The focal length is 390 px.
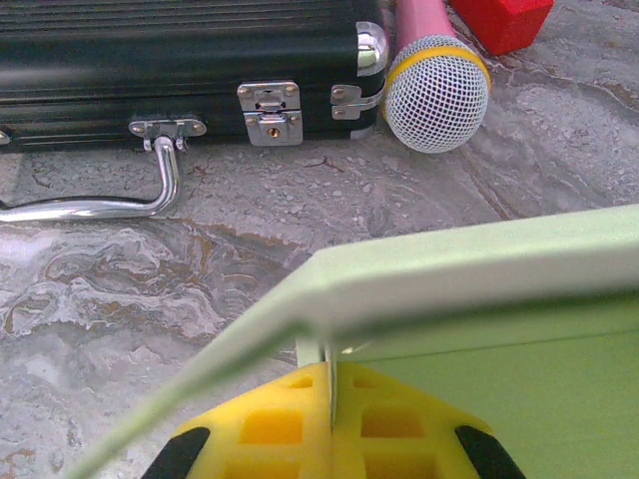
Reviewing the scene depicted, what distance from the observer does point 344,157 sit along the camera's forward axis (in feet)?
0.698

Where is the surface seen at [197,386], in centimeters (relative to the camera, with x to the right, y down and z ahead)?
(-5.4, 6.2, 16.4)

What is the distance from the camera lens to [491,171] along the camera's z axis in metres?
0.209

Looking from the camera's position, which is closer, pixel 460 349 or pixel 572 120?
pixel 460 349

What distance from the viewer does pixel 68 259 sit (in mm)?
188

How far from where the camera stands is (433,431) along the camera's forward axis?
0.201 feet

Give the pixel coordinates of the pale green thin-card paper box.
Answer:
(479, 280)

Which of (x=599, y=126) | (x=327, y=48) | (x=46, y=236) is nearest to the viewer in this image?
(x=327, y=48)

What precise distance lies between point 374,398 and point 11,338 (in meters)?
0.180

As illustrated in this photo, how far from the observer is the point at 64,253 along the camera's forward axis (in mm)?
190

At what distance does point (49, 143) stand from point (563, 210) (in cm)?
26.4

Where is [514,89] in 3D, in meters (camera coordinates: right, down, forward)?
(0.114, -0.091, 0.233)

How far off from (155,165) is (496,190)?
182 millimetres

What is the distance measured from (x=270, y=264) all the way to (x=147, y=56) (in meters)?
0.103

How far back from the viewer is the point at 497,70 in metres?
0.240

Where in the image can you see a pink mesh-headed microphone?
(436, 90)

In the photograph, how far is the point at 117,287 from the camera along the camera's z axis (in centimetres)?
18.2

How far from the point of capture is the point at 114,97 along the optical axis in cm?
17.0
